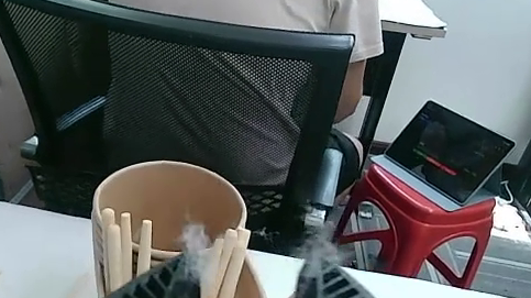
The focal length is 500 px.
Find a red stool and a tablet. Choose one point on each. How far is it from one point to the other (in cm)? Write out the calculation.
Red stool: at (407, 235), depth: about 113.8 cm
Tablet: at (451, 152), depth: about 116.7 cm
Gap across the image: about 22.2 cm
Depth gap = 116.7 - 113.8 = 2.9 cm
Straight-line distance = sqrt(gap across the image^2 + depth gap^2) = sqrt(22.2^2 + 2.9^2) = 22.4 cm
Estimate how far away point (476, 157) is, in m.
1.115
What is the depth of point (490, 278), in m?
1.602
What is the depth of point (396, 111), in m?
1.918
